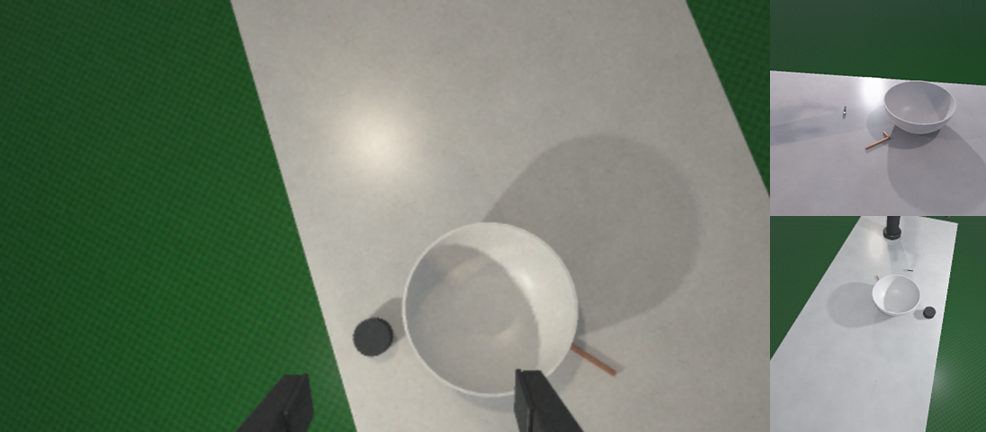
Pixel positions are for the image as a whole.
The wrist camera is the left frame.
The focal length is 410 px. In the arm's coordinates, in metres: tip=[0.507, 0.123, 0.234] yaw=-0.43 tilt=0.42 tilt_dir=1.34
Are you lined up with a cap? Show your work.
Cap: pixel (372, 336)
Where the gripper would land: (456, 319)
Gap right in the image ~ -0.091 m
Gap up in the image ~ -0.017 m
Image right, in the arm's axes = (cos(yaw), sin(yaw)) = (cos(-0.43), sin(-0.43)) = (0.909, -0.417)
Image up, in the arm's axes = (-sin(yaw), cos(yaw)) = (0.417, 0.909)
Move = gap right * image right + gap up * image up = -0.091 * (0.909, -0.417) + (-0.017) * (0.417, 0.909) = (-0.090, 0.022) m
Goal = tip + move = (0.507, 0.123) + (-0.090, 0.022) = (0.417, 0.145) m
Distance to move = sqrt((-0.090)**2 + 0.022**2) = 0.093 m
Lined up (within 0.02 m)? 0.093 >= 0.02, so no
